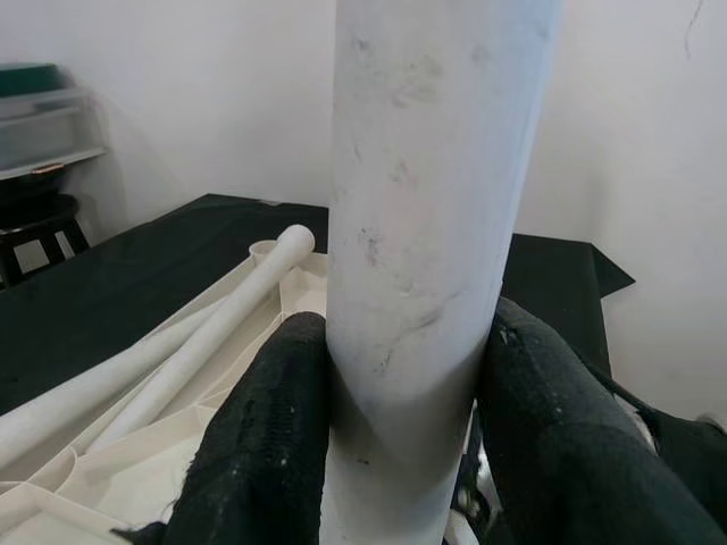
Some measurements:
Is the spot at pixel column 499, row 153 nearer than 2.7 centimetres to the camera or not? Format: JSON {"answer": false}
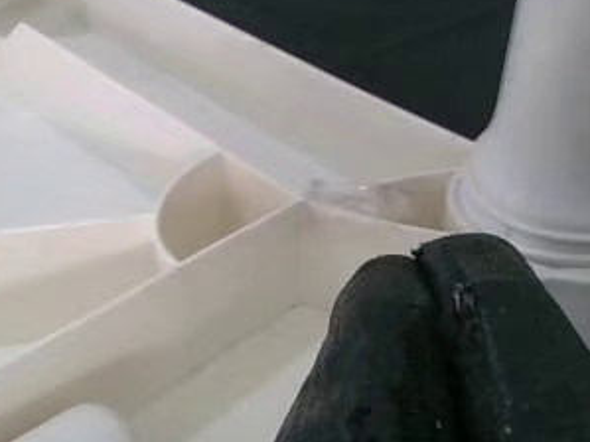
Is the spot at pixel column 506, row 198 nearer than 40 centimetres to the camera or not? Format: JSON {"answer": true}
